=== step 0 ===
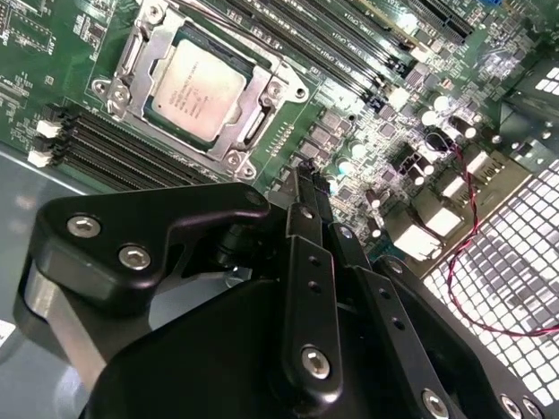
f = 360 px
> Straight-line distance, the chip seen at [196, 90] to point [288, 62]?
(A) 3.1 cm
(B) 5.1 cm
(B) 5.1 cm
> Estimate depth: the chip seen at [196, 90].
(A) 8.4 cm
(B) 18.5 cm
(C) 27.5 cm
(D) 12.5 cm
(B) 18.5 cm
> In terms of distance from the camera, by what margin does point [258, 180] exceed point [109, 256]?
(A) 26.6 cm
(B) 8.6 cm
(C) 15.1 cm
(C) 15.1 cm
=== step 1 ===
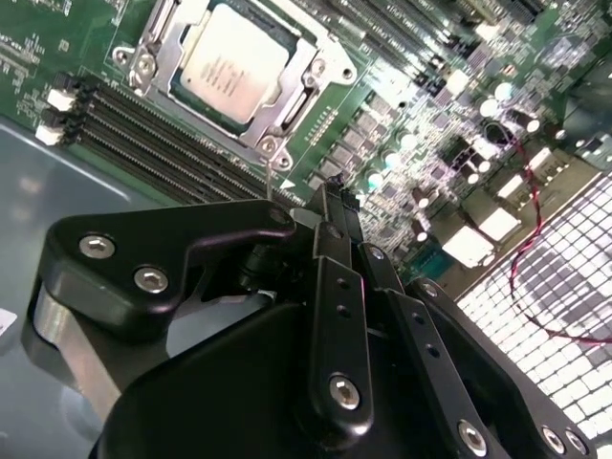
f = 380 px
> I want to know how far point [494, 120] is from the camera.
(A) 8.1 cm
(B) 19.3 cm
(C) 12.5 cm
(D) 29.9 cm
(B) 19.3 cm
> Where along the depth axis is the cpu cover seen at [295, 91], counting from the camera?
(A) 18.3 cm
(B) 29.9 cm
(A) 18.3 cm
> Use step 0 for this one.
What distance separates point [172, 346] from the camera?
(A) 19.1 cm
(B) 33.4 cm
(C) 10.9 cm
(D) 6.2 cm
(D) 6.2 cm
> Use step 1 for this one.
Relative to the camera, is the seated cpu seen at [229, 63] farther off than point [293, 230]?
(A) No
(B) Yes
(B) Yes
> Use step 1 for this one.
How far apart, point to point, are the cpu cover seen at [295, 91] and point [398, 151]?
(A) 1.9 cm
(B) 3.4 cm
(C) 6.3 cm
(C) 6.3 cm
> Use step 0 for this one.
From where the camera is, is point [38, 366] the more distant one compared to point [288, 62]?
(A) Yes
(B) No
(B) No
